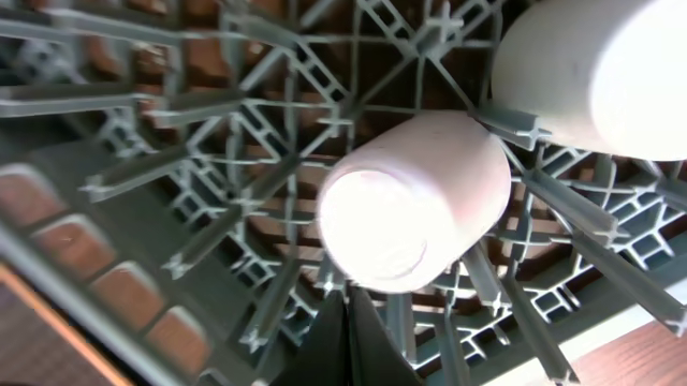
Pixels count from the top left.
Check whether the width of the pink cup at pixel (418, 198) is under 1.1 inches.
No.
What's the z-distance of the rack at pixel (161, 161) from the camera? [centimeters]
20
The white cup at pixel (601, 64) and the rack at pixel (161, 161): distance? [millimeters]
210
